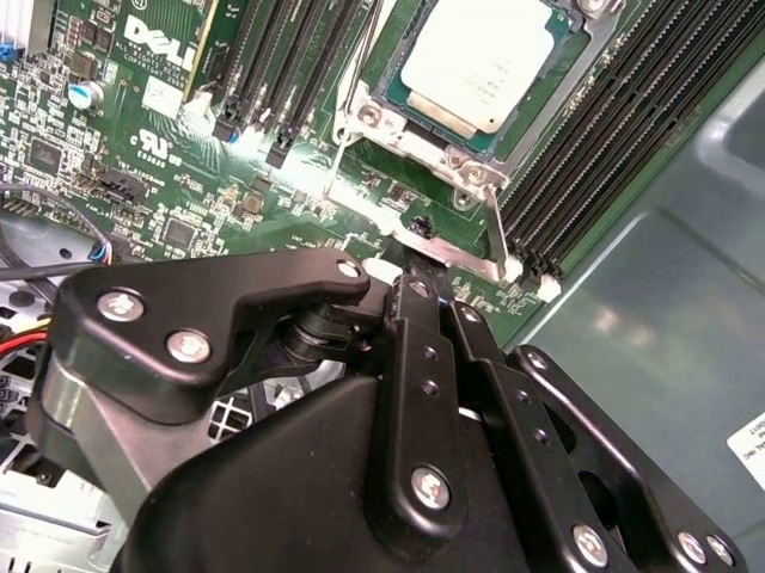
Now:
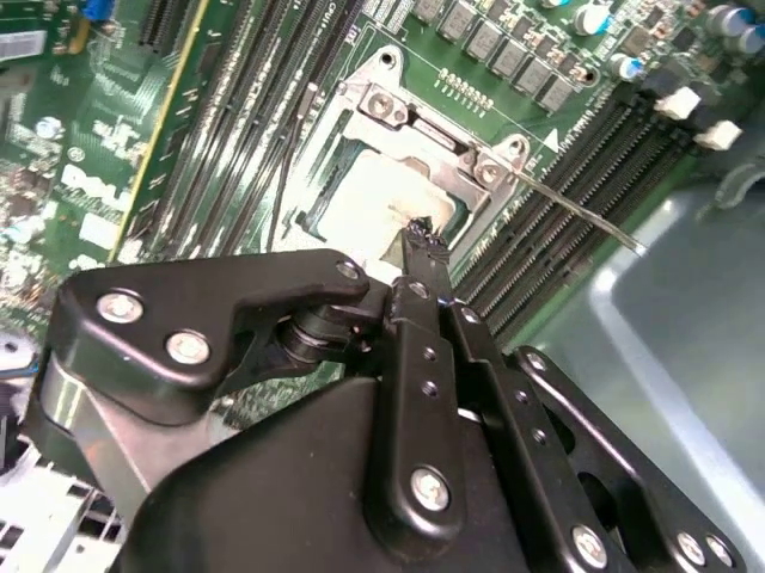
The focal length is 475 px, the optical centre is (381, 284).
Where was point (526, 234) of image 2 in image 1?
[628, 78]
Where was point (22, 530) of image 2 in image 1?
hidden
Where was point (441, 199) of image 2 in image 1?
[539, 35]
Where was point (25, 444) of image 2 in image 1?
hidden
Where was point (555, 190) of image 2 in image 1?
[664, 20]
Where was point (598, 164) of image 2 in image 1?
out of view
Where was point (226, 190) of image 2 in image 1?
[301, 37]
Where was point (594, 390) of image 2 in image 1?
[720, 235]
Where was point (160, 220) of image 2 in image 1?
[229, 75]
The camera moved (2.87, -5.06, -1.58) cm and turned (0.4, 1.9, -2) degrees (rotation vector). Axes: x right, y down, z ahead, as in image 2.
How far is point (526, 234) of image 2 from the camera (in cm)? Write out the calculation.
Match in image 1: (628, 78)
Lens distortion: small
Corrected for the turn = (628, 78) rotated by (-0.4, -1.9, 2) degrees = (614, 94)
Shift in y = 94 - 234 = -140 px
Pixels from centre = 94 - 284 = -190 px
Depth = (focal length * move down - pixels from centre * move ahead) / shift = (475 * (-5.06) - (-190) * (-1.58)) / (-140) = (-2403.5 - 300.2) / (-140) = -2703.7 / (-140) = 19.3 cm
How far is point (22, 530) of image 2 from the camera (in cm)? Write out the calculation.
Match in image 1: hidden, so can't triangulate
Estimated depth ≈ 21.7 cm
